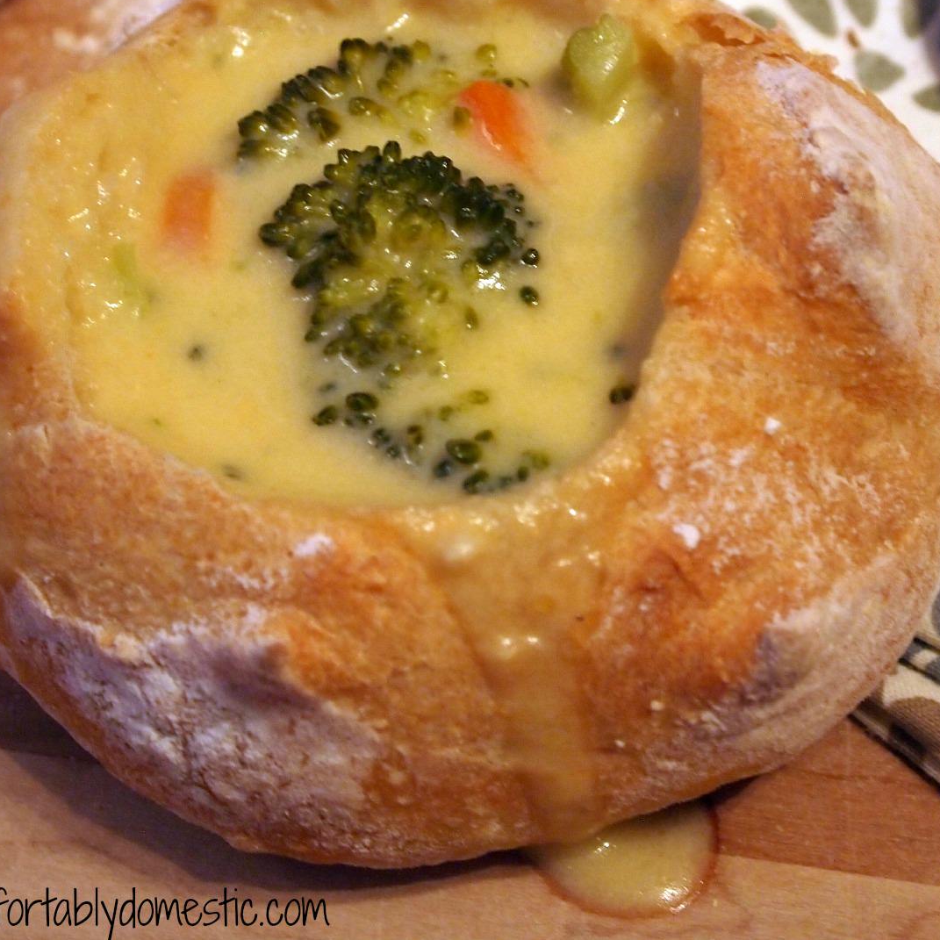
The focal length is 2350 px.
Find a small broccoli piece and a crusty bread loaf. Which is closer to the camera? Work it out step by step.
Small broccoli piece: at (350, 97), depth ~ 29.0 cm
Crusty bread loaf: at (558, 566), depth ~ 25.5 cm
Depths: 25.5 < 29.0
Closer to the camera: crusty bread loaf
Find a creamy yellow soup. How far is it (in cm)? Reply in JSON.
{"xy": [339, 329], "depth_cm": 27.0}
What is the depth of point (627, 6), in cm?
28.9
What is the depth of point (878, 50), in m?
0.353
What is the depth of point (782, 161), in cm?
27.0
